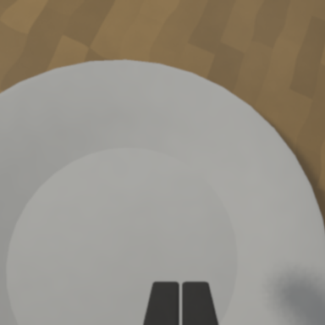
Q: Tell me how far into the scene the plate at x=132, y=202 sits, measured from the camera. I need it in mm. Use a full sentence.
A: The plate at x=132, y=202 lies at roughly 166mm from the camera.
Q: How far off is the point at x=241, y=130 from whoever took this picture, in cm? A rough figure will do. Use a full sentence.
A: Looking through the camera, the point at x=241, y=130 is about 17cm away.
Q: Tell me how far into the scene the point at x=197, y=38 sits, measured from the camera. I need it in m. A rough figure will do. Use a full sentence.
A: The point at x=197, y=38 sits 0.19m from the camera.
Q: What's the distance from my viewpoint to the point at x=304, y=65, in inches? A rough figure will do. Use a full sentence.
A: Along the camera's viewing axis, the point at x=304, y=65 is 8in out.
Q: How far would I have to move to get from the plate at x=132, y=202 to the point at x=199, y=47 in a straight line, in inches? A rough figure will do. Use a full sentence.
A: The direct distance between the plate at x=132, y=202 and the point at x=199, y=47 works out to 4in.
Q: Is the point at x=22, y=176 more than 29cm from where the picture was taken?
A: No.
